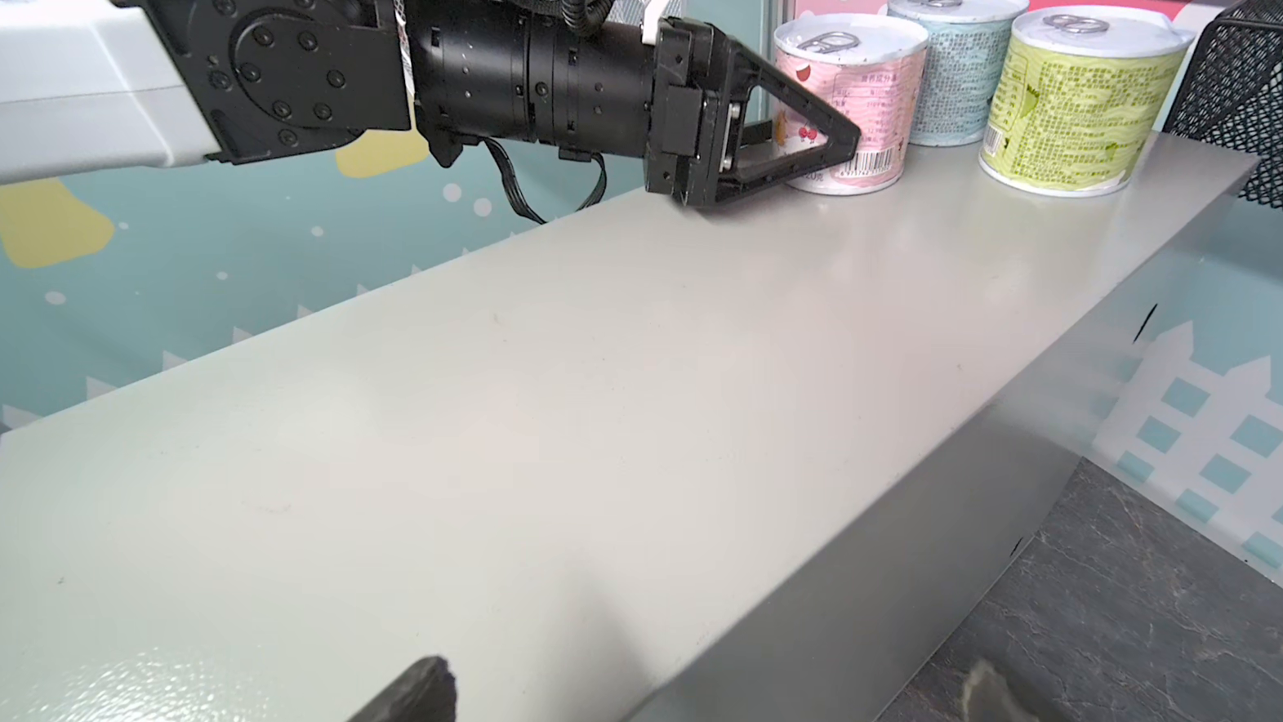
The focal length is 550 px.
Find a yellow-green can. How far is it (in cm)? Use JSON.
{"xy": [1075, 100], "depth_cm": 25.0}
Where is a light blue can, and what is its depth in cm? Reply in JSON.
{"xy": [955, 67], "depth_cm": 29.8}
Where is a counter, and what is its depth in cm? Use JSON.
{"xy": [532, 422], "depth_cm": 18.2}
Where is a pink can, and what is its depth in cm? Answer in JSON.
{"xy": [879, 83], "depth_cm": 25.1}
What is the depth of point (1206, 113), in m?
0.310
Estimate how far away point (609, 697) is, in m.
0.123
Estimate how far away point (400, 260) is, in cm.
63.7
